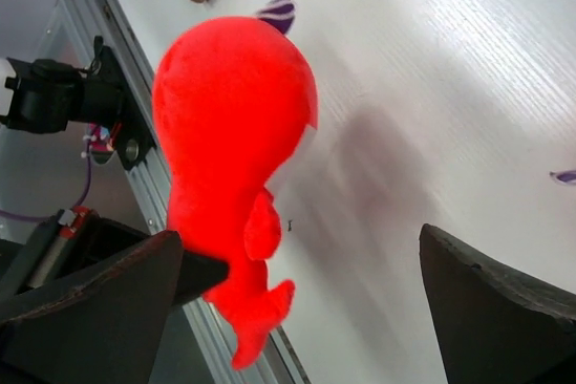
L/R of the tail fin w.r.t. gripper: Left.
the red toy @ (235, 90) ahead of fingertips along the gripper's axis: 10.8 centimetres.
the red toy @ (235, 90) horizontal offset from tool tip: 3.8 centimetres to the left.
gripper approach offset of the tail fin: 1.4 centimetres.
